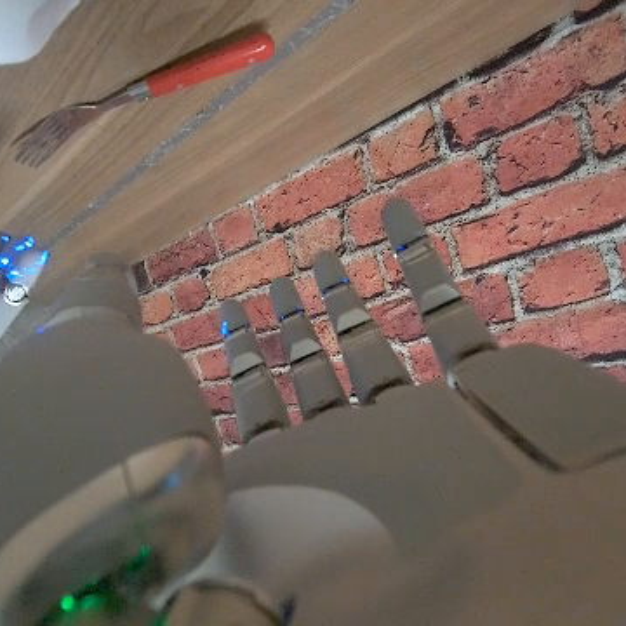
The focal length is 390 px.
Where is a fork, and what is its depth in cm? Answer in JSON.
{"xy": [37, 145], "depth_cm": 29.5}
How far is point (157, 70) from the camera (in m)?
0.26
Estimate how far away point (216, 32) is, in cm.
24.7
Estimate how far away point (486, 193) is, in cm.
47.8
